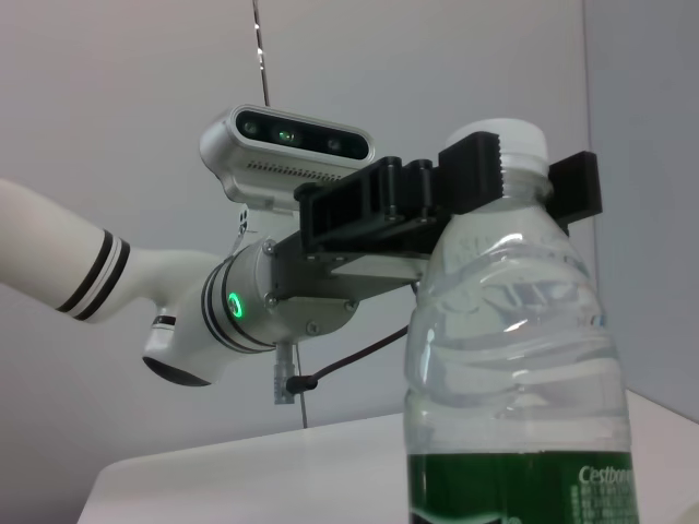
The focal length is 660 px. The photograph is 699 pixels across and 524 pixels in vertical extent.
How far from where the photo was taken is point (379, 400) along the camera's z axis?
778 millimetres

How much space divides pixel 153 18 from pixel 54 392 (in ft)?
1.312

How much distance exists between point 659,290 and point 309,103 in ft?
1.372

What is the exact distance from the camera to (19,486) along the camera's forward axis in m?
0.698

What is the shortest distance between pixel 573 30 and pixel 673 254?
28.8 centimetres

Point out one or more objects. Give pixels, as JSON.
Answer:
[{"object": "bottle", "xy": [513, 361]}]

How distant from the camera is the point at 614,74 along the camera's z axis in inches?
28.41

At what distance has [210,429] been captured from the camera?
0.739 meters

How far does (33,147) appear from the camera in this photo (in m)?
0.666

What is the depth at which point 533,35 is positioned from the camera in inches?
29.88

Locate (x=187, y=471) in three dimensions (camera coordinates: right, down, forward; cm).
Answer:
(-16.7, 20.5, 65.8)

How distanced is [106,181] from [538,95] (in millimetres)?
487

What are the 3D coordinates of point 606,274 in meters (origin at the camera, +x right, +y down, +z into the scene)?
(0.295, 0.013, 0.787)

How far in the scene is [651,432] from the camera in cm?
64.6

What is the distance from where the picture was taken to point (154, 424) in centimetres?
72.6
